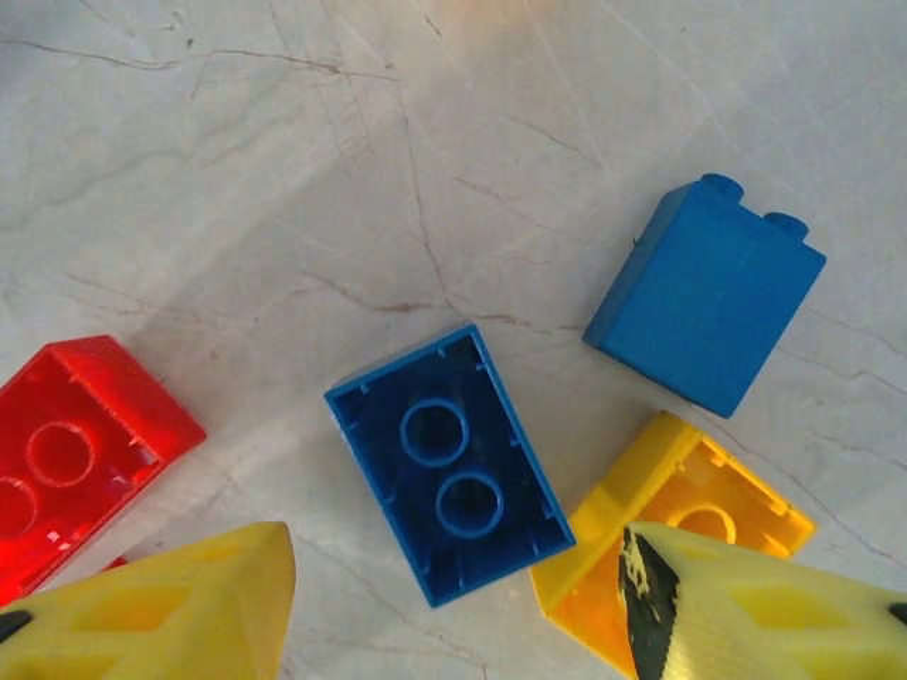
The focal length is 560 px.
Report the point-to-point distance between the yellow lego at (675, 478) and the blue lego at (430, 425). About 5.0 cm, straight-line.
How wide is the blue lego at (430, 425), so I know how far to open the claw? About 3.0 cm across.
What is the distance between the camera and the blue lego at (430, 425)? Roughly 11.3 cm.
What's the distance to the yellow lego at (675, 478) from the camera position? Roughly 11.1 cm.
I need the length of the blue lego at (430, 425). I'd guess 4.7 cm.
